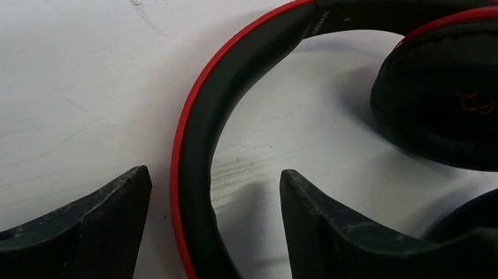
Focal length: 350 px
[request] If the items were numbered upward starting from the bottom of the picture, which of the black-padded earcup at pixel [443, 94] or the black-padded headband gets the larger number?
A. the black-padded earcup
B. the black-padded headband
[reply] B
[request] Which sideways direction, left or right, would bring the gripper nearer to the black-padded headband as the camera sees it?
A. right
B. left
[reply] A
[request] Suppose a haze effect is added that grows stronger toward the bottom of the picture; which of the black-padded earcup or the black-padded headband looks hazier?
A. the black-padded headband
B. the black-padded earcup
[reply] B
